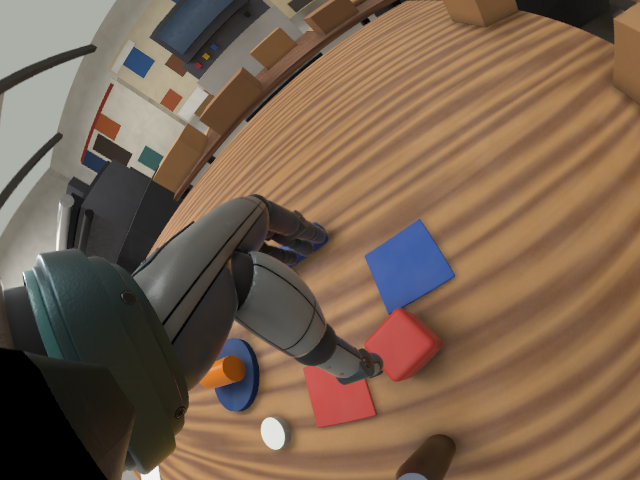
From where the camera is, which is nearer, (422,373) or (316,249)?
(422,373)

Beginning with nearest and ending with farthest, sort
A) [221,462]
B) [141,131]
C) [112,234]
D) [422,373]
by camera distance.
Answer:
[422,373] < [221,462] < [112,234] < [141,131]

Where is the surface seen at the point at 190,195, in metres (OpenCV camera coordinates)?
(-0.758, -0.260, 1.269)

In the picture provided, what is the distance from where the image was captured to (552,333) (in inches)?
6.27

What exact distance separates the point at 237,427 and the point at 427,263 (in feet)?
1.550

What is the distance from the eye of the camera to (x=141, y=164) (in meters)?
4.567

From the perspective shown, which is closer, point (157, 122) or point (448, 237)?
point (448, 237)

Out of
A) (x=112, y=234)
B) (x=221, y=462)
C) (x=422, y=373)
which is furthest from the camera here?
(x=112, y=234)

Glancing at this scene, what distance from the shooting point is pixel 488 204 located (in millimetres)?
265

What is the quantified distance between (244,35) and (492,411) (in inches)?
132.72

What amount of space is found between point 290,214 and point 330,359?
0.299ft

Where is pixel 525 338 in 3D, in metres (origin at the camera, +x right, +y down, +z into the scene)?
(0.220, 0.106, 0.179)

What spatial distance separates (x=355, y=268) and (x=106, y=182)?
397.6cm

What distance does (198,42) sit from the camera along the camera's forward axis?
1877mm

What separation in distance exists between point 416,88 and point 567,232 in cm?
42.4

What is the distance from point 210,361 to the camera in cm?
6.0

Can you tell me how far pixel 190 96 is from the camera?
3858 millimetres

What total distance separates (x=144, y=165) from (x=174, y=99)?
1.856 m

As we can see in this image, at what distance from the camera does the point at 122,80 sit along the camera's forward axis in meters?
3.146

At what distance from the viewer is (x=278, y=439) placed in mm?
294

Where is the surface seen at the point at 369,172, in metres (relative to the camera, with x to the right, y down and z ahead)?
(0.091, -0.124, 0.427)

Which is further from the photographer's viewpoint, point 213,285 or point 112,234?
point 112,234

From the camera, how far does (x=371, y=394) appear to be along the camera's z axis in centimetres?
26.5
